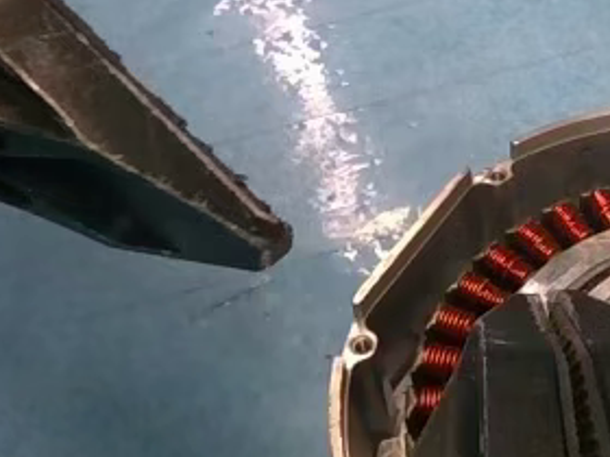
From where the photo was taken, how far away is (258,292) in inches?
7.04

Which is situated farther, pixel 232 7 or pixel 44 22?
pixel 232 7

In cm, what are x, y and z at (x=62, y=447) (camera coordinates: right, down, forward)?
(-4.4, 4.0, 16.7)

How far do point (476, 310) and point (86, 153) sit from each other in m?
0.056

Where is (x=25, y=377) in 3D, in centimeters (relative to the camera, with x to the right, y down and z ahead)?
(-5.4, 2.9, 18.0)

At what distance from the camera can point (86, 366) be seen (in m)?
0.178

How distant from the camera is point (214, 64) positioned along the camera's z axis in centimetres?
23.4

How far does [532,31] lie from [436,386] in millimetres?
129

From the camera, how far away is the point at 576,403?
0.232 feet

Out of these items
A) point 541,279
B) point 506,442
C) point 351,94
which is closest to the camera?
point 506,442

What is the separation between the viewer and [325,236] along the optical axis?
7.26 inches

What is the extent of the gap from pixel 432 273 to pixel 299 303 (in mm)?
52

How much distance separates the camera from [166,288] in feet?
0.608

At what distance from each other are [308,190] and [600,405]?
0.427 feet

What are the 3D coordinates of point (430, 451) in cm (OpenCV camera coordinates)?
(1.1, 1.9, 7.1)

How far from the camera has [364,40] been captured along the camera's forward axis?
0.745 feet

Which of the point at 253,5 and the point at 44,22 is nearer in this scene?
the point at 44,22

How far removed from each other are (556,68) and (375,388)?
0.116 meters

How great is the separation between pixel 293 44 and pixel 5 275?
9.1 cm

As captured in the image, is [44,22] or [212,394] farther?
[212,394]

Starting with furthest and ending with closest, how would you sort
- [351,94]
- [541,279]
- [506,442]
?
[351,94]
[541,279]
[506,442]

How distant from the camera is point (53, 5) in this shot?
0.268 ft

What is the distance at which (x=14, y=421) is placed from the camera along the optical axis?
173 millimetres
